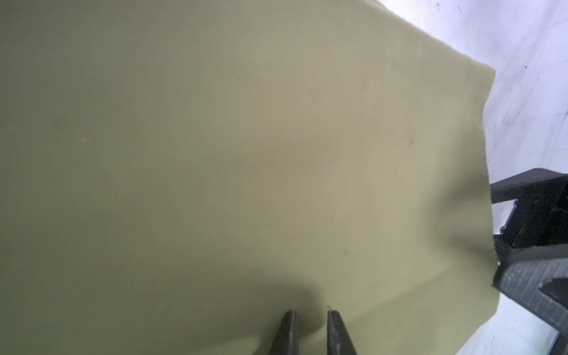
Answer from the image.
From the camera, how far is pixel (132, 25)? 70mm
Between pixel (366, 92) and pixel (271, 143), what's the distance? 48mm
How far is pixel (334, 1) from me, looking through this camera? 93mm
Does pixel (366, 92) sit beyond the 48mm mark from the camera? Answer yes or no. Yes
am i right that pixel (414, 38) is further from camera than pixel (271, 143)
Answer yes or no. Yes
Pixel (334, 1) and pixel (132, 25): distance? 69mm
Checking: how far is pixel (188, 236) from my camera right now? 74mm
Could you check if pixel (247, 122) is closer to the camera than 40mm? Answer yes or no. No
